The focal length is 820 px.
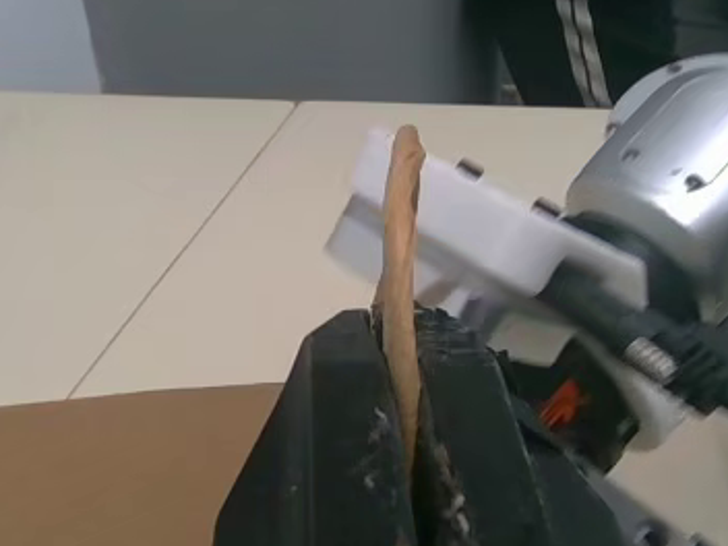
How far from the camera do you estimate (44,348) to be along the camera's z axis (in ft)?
1.342

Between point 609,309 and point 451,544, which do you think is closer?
point 451,544

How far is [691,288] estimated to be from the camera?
0.206 meters

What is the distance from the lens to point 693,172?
0.208m

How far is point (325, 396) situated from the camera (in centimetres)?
7.0

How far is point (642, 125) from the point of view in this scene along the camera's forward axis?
0.745 ft

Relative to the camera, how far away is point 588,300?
5.76 inches

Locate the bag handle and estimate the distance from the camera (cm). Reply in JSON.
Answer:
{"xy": [398, 245], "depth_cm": 7.9}

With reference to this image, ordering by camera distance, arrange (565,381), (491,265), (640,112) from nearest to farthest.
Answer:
(491,265) → (565,381) → (640,112)

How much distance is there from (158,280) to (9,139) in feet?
0.886

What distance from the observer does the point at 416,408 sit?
0.070 metres

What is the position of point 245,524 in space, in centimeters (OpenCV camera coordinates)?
(-0.9, 2.0, 6.3)

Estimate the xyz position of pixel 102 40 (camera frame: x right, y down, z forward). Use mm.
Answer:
(-306, -273, 937)

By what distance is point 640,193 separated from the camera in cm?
20.7

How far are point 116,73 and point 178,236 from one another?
542 millimetres

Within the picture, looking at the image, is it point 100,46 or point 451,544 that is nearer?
point 451,544

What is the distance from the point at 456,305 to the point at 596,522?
0.081 meters
